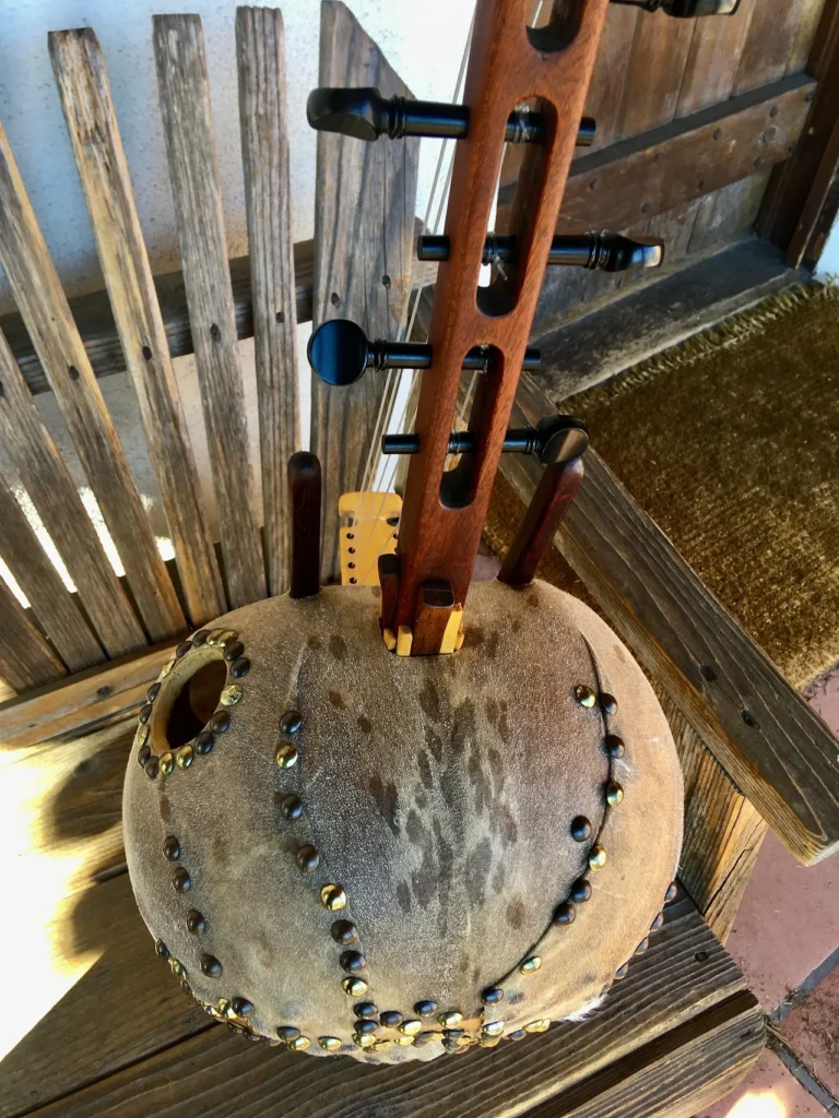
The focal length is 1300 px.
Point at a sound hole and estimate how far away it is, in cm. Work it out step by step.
Pixel: (196, 703)
Endpoints: (170, 747), (222, 659)
Span in pixels = sqrt((222 - 170)^2 + (747 - 659)^2) = 102 px
Actual span: about 7.1 cm
Depth = focal length * actual span / span in pixels = 1300 * 7.1 / 102 = 90.5 cm
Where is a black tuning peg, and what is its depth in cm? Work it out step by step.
Pixel: (415, 118)
Endpoints: (306, 108), (592, 133)
Span in pixels = sqrt((592 - 306)^2 + (133 - 108)^2) = 287 px
Actual span: about 13.8 cm
Depth = focal length * actual span / span in pixels = 1300 * 13.8 / 287 = 62.5 cm
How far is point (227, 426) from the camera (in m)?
1.039
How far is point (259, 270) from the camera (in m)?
0.947
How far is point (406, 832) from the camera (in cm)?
76.3
